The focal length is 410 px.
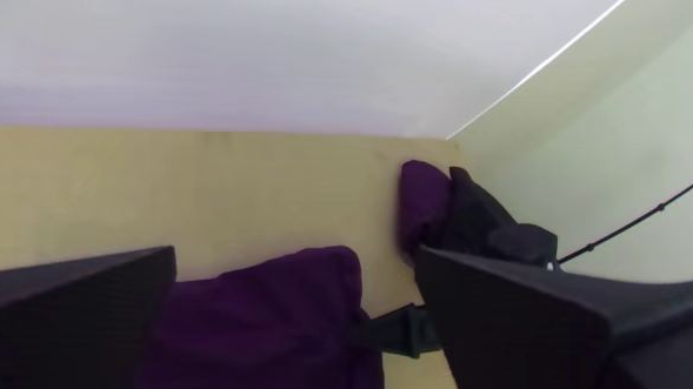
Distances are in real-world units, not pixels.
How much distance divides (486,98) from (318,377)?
931 millimetres

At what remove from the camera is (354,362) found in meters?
0.472

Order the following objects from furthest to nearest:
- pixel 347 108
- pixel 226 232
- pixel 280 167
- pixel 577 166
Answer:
pixel 577 166
pixel 347 108
pixel 280 167
pixel 226 232

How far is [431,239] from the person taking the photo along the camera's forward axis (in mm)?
612

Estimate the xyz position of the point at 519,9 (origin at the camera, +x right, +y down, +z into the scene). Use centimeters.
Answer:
(37.5, -37.3, 73.5)

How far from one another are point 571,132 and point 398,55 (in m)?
1.532

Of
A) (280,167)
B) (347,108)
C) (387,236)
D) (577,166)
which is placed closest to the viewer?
(280,167)

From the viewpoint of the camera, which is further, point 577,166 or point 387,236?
point 577,166

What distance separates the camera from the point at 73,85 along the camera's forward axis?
0.458 metres

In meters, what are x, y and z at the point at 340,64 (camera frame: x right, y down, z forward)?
(-0.007, -0.228, 0.686)

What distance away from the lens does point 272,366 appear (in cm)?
39.0

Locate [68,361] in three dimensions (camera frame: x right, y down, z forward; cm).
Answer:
(-4.7, 3.1, 5.5)

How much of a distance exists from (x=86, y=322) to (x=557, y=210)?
221.9cm

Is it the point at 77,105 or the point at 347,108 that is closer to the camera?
the point at 77,105

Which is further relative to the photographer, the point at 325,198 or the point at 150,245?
the point at 325,198

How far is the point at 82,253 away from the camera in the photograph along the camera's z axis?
0.338 metres

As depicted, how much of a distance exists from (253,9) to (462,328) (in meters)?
0.510

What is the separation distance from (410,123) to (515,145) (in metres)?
0.918

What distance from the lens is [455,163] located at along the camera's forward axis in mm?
891

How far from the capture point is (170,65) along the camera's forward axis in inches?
20.29

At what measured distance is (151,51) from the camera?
0.476m

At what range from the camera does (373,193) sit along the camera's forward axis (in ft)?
2.165

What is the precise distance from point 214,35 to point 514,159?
6.046 ft
